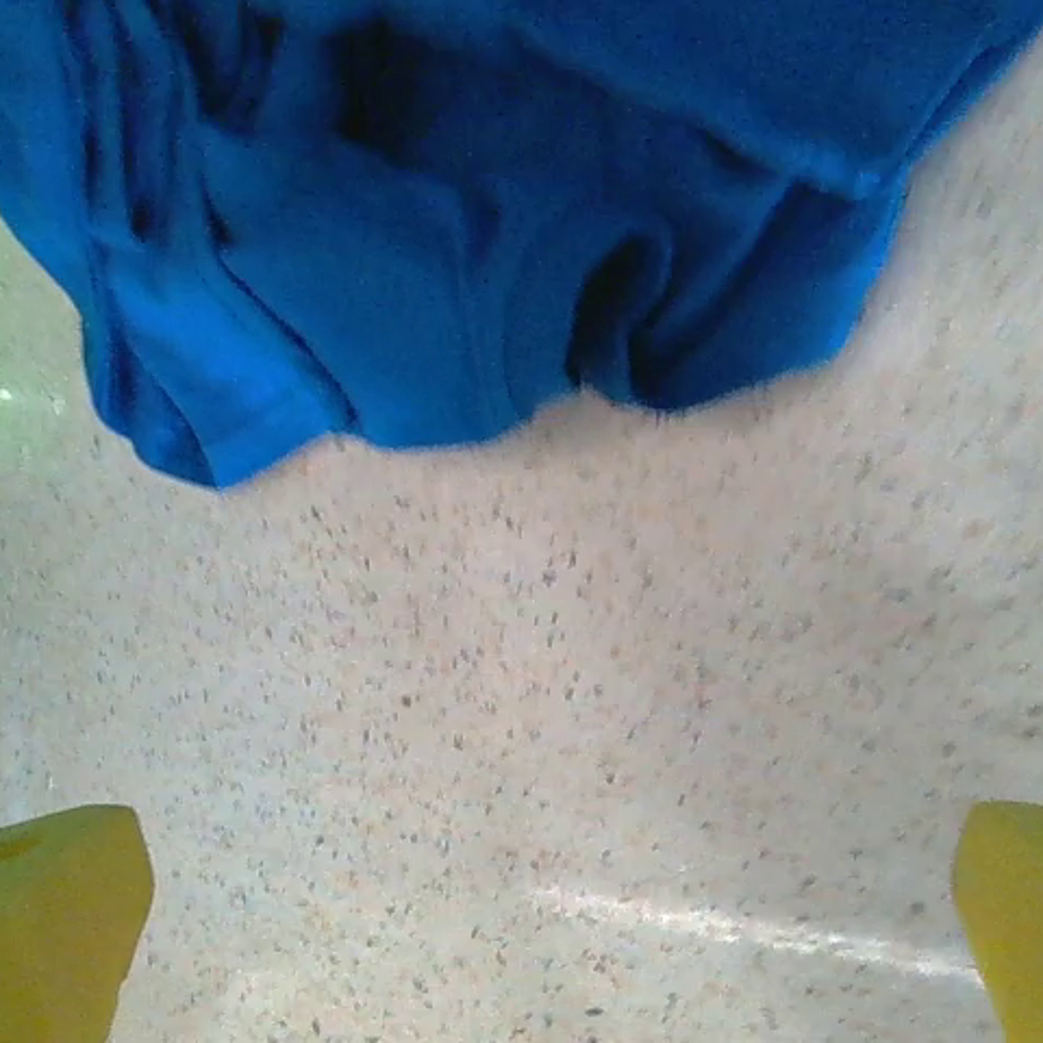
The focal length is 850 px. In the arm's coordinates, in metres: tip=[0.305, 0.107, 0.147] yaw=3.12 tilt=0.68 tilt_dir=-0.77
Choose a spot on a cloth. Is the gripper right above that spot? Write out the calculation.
Cloth: at (394, 222)
Where the gripper would land: (831, 659)
Gap right in the picture ≈ -0.094 m
Gap up in the picture ≈ 0.110 m
Picture right, in the arm's axes = (cos(yaw), sin(yaw)) = (cos(3.12), sin(3.12)) = (-1.000, 0.022)
Picture up, in the arm's axes = (-sin(yaw), cos(yaw)) = (-0.022, -1.000)
Move = gap right * picture right + gap up * picture up = -0.094 * (-1.000, 0.022) + 0.110 * (-0.022, -1.000) = (0.092, -0.112) m
New position = tip + move = (0.305, 0.107) + (0.092, -0.112) = (0.397, -0.005) m
Length of the move = sqrt(0.092^2 + (-0.112)^2) = 0.145 m
Lined up (within 0.02 m)? 0.145 >= 0.02, so no
